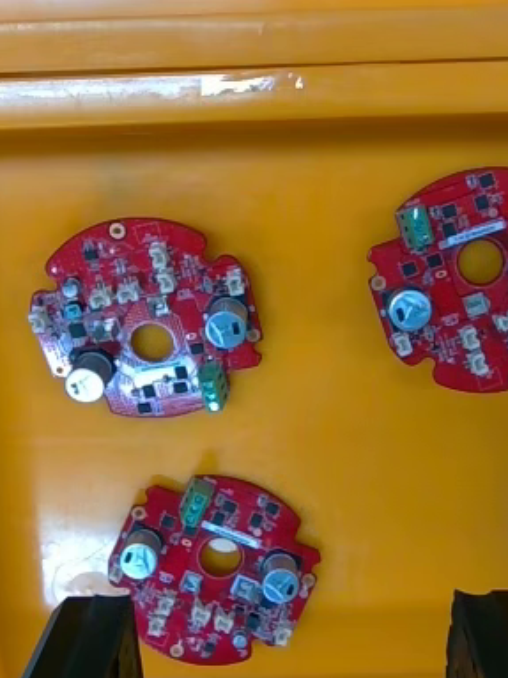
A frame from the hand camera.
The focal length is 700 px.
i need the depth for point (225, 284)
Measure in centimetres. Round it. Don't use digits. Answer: Twenty-eight centimetres
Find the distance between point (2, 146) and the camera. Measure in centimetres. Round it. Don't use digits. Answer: Twenty-eight centimetres
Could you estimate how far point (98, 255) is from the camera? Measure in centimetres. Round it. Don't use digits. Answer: Twenty-eight centimetres
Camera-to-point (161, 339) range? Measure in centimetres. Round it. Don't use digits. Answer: Thirty centimetres
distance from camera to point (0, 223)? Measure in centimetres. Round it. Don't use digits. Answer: Twenty-nine centimetres
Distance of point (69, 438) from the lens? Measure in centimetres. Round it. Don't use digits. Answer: Thirty-two centimetres
